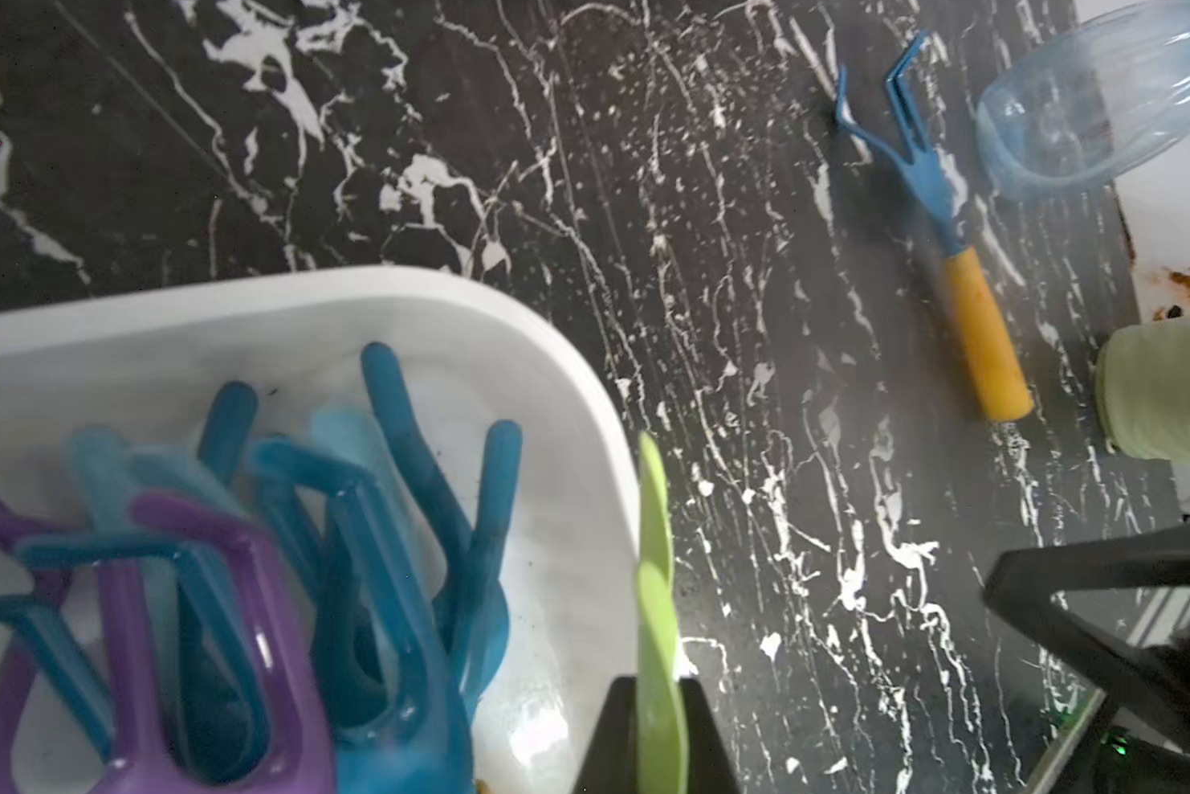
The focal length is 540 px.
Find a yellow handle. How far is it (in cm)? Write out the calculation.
Pixel: (978, 320)
Opposite edges: (954, 255), (1012, 420)
Apparent span = sqrt((1012 - 954)**2 + (420 - 255)**2) = 175 px
Actual span ~ 9.6 cm
Depth = focal length * actual span / apparent span = 540 * 9.6 / 175 = 29.6 cm
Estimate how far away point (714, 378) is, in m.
0.225
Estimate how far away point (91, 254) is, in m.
0.129
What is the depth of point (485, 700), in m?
0.167
